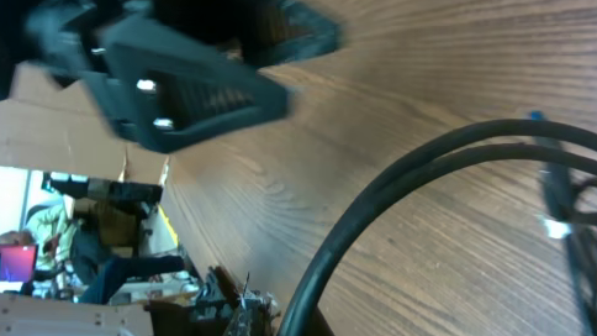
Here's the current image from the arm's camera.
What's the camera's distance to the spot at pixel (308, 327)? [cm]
7.4 cm.
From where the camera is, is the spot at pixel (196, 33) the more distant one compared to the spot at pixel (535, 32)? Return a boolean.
False
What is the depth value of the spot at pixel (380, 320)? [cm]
40.1 cm.
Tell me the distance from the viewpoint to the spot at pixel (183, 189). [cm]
91.7 cm.
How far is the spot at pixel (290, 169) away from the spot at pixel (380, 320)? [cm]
24.3 cm.
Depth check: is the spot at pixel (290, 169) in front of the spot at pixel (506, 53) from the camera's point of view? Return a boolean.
False
